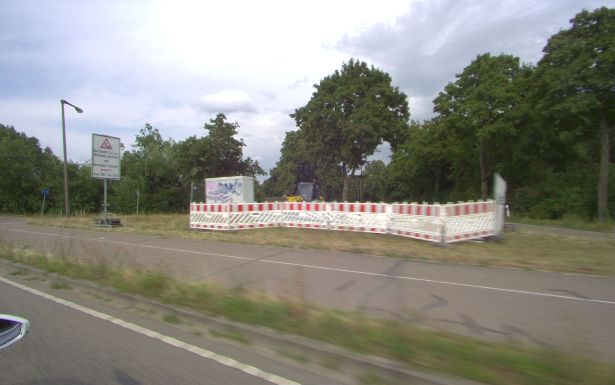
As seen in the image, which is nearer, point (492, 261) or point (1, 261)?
point (492, 261)

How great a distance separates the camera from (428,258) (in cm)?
678

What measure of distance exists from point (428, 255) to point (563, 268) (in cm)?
238

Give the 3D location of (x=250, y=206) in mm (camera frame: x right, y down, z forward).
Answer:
(-2220, 315, 12088)

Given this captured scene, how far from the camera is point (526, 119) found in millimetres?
24557

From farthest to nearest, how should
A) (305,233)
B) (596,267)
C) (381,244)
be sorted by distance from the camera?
(305,233)
(381,244)
(596,267)

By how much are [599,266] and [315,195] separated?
1680 cm

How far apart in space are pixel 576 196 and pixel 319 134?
19.0m

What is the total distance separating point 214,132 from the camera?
1213 inches

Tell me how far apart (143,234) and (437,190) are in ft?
125

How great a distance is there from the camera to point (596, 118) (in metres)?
18.7

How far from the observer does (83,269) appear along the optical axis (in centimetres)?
566

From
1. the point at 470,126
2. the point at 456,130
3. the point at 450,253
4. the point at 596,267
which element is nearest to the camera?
the point at 596,267

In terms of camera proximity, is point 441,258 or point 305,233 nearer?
point 441,258

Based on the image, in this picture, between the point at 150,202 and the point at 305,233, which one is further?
the point at 150,202

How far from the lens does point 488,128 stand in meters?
26.3

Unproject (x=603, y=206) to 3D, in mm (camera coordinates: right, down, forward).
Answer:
(16716, 462, 17764)

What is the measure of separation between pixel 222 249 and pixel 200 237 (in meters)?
2.48

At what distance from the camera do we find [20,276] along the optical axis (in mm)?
6522

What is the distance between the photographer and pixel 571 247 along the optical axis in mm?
8780

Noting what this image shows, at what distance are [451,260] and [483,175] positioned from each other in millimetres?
27041

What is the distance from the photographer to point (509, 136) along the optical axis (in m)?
25.3

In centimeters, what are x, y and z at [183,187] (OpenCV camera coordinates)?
(-1706, -139, 4310)
